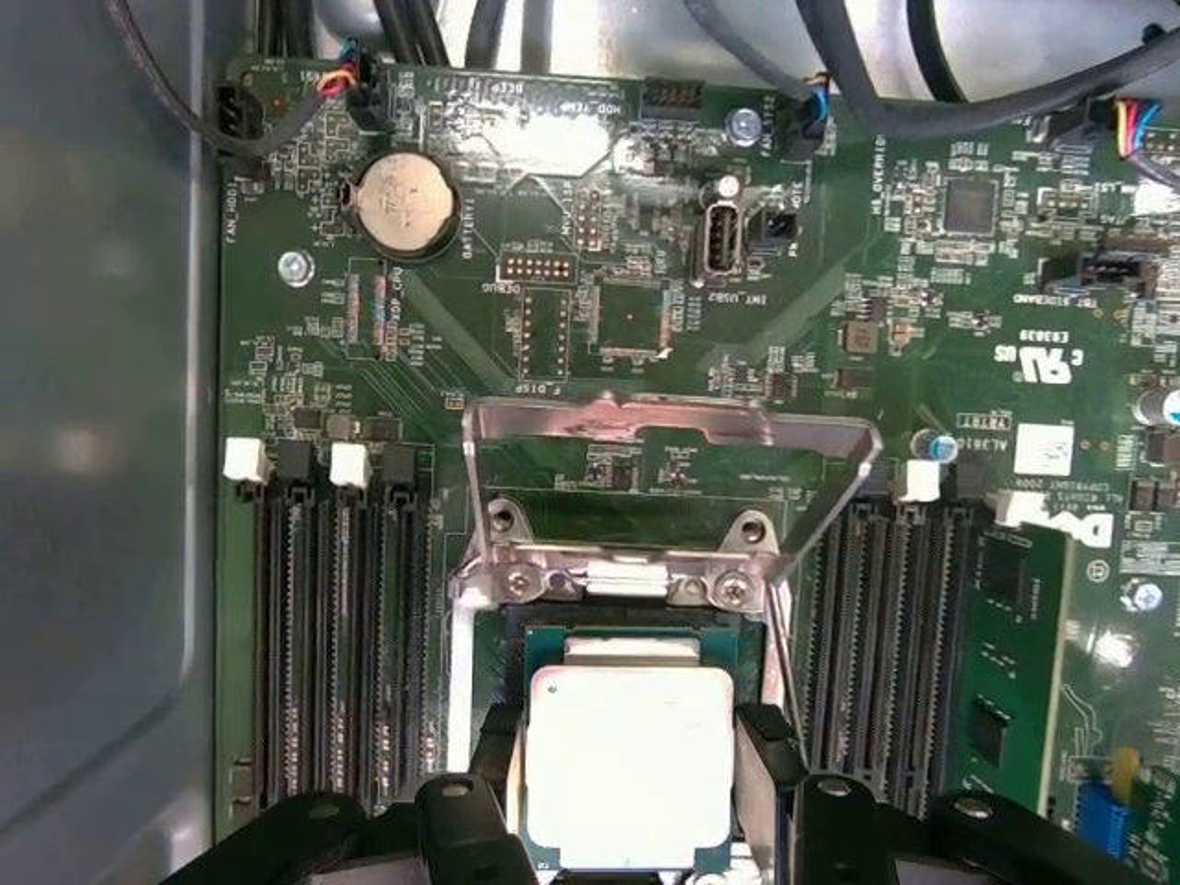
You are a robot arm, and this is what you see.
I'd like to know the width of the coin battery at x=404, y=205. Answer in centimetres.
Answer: around 2.2 cm
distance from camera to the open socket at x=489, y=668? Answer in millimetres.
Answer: around 164 mm
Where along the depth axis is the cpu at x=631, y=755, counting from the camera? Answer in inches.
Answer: around 5.9 in
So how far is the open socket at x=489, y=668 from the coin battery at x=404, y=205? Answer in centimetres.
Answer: around 10.2 cm
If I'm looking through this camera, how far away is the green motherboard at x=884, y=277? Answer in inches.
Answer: around 6.4 in
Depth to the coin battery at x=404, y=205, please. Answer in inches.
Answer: around 6.0 in
